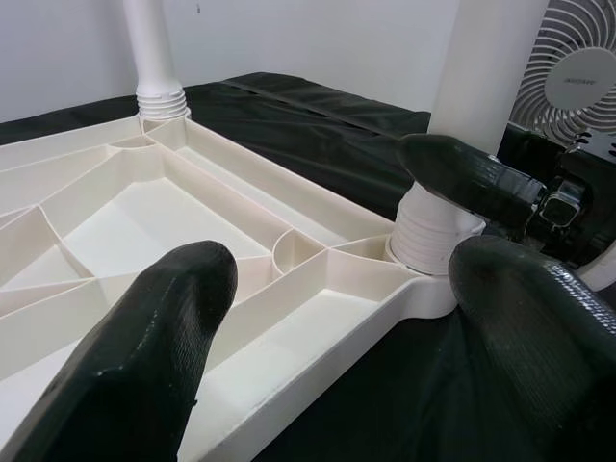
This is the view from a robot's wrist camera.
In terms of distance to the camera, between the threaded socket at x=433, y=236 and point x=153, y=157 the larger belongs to point x=153, y=157.
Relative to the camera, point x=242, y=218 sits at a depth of 27.8 centimeters.
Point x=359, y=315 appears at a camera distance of 21.1 centimeters.
